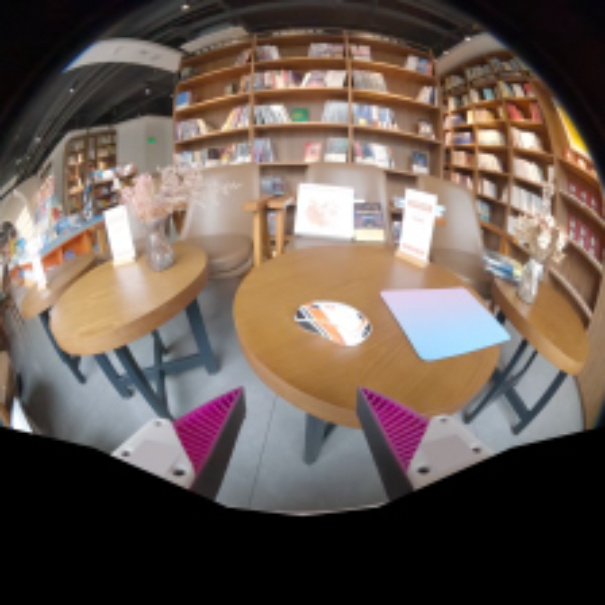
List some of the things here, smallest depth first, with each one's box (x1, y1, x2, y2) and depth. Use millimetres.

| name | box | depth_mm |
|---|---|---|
| round patterned coaster | [294, 300, 373, 346] | 356 |
| pink blue mouse pad | [381, 286, 510, 362] | 399 |
| glass vase | [146, 216, 173, 273] | 545 |
| white sign stand | [397, 189, 438, 267] | 565 |
| white sign stand | [103, 205, 135, 265] | 578 |
| dark book | [354, 203, 386, 240] | 1090 |
| beige chair | [267, 162, 392, 257] | 1121 |
| beige chair | [416, 176, 492, 300] | 1122 |
| beige chair | [181, 165, 265, 278] | 1209 |
| dark book | [411, 151, 429, 173] | 1698 |

